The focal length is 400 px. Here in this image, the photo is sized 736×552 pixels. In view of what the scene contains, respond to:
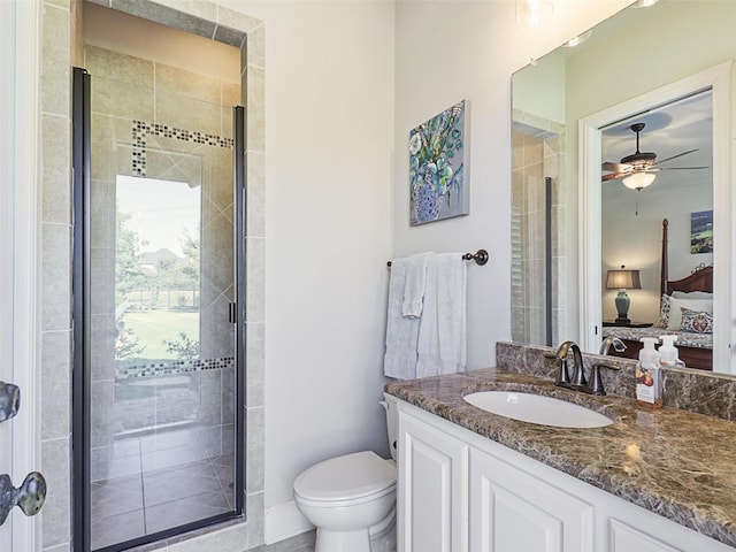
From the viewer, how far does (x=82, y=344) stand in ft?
4.90

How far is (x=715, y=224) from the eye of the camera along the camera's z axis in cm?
100

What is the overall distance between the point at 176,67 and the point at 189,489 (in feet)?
8.66

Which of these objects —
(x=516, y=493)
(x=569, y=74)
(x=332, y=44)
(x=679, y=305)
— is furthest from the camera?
(x=332, y=44)

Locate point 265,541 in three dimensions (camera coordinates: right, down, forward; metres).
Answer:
(-0.46, 1.19, 1.79)

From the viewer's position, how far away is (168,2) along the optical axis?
163cm

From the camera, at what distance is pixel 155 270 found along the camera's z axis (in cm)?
255

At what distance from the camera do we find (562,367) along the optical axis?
127 centimetres

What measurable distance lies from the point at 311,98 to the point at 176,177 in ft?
3.89

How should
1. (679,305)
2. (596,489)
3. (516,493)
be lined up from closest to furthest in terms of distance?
1. (596,489)
2. (516,493)
3. (679,305)

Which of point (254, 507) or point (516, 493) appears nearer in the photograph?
point (516, 493)

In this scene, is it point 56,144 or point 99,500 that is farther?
point 99,500

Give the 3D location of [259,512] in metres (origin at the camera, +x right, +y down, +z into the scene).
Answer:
(-0.48, 1.05, 1.78)

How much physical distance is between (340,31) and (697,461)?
221 cm

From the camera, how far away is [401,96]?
86.4 inches

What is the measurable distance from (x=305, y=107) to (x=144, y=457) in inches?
91.2

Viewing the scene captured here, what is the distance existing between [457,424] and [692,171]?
2.97 feet

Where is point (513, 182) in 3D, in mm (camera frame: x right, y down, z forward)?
(567, -365, 1560)

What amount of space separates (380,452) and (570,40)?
2.03 meters

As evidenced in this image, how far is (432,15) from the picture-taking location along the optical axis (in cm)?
196

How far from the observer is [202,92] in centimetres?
273

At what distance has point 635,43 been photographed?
46.9 inches

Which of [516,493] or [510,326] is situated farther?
[510,326]
